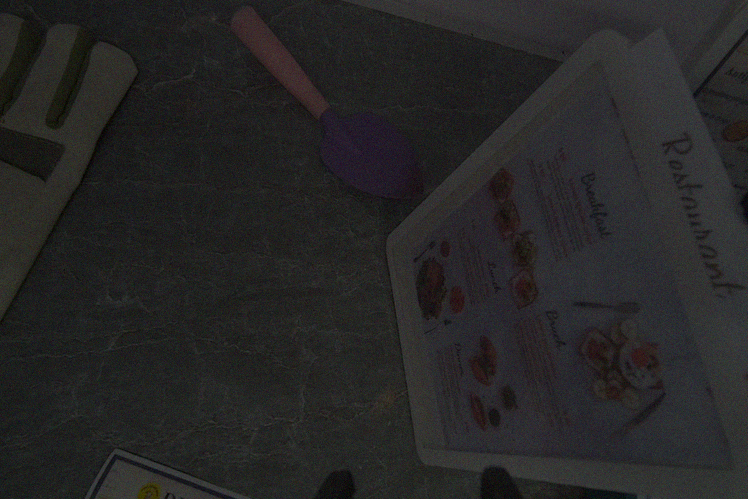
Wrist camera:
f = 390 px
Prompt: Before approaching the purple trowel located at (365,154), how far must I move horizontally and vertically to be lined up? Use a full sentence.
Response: The alignment correction needed for the purple trowel located at (365,154) in the tool frame is 1.5 inches left and 0.6 inches up.

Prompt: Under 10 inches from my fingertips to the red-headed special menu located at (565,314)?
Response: yep

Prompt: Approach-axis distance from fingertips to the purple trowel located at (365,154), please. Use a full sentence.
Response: Projected onto the approach axis, the distance from the fingertips to the purple trowel located at (365,154) comes to 11.6 inches.

